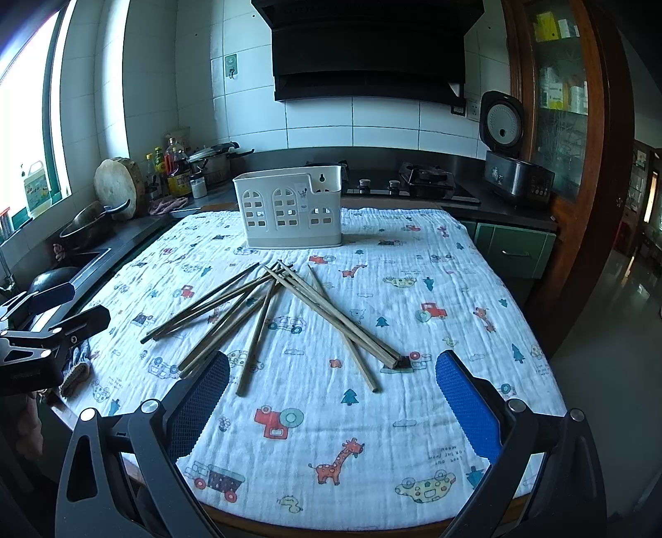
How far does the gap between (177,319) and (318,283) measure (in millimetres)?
213

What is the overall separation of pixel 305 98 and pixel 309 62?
0.668ft

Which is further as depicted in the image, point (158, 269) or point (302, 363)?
point (158, 269)

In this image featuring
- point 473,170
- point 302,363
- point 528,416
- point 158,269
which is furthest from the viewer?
point 473,170

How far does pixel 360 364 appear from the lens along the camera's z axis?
254mm

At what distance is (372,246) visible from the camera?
1.569 feet

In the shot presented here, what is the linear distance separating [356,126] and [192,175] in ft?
2.61

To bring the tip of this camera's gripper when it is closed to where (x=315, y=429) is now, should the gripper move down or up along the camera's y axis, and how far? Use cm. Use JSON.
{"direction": "down", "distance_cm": 9.5}

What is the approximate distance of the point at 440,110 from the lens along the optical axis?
95.8 centimetres

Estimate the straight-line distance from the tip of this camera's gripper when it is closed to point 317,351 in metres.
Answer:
0.15

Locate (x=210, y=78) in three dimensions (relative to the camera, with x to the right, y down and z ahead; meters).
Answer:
(-0.642, -1.092, 0.930)

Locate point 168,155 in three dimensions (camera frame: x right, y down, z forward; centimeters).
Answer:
(-72.4, -56.5, 87.2)

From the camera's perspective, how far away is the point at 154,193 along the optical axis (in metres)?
0.88

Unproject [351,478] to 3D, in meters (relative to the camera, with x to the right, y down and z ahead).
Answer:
(0.017, 0.159, 0.161)

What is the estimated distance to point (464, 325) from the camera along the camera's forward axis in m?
0.29

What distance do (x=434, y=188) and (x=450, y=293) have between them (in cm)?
71.3

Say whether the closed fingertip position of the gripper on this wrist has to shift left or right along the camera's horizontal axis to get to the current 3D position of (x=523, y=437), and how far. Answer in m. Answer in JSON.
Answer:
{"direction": "right", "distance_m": 0.055}

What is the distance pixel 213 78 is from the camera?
36.58 inches

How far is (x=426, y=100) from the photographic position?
0.90 metres

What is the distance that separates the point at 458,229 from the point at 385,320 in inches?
14.63

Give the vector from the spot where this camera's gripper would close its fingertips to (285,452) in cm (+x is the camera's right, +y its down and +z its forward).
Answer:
(-4.0, 11.0, 5.2)

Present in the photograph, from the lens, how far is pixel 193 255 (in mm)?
490

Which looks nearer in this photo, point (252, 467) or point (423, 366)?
point (252, 467)

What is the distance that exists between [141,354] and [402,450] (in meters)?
0.33

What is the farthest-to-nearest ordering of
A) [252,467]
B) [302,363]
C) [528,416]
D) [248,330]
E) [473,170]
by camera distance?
[473,170]
[248,330]
[302,363]
[252,467]
[528,416]

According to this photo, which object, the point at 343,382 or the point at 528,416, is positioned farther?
the point at 343,382

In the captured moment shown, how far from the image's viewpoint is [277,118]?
3.537 feet
